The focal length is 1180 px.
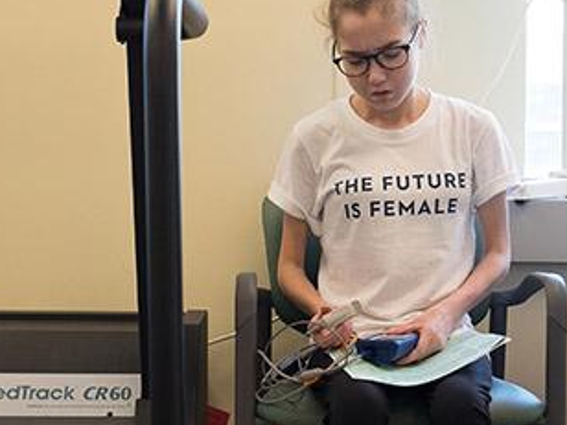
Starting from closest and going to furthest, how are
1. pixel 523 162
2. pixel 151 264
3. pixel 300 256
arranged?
pixel 151 264, pixel 300 256, pixel 523 162

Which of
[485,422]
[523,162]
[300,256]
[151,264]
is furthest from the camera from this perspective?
[523,162]

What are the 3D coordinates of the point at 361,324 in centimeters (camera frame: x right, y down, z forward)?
(14, 20, 211)

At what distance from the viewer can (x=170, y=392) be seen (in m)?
1.21

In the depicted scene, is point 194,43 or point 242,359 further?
point 194,43

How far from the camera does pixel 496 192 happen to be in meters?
2.20

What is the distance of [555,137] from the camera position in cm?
279

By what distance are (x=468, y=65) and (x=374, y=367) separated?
3.22 ft

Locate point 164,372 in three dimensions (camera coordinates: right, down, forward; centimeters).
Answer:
(-12, 17, 121)

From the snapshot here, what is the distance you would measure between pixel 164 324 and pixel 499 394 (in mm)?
980

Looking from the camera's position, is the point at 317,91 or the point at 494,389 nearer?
the point at 494,389

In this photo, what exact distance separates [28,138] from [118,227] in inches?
10.6

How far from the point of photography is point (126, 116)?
8.37 ft

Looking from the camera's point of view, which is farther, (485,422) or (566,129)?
(566,129)

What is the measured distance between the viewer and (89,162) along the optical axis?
256 cm

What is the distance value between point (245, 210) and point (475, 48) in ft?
2.13

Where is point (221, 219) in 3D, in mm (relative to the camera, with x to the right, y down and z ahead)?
(-133, 17, 2567)

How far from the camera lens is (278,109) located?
2.55 m

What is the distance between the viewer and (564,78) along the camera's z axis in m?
2.55

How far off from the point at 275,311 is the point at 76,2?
0.78m

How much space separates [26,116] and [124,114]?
0.21 meters

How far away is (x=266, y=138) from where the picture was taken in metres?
2.55

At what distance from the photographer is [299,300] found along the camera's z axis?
85.7 inches
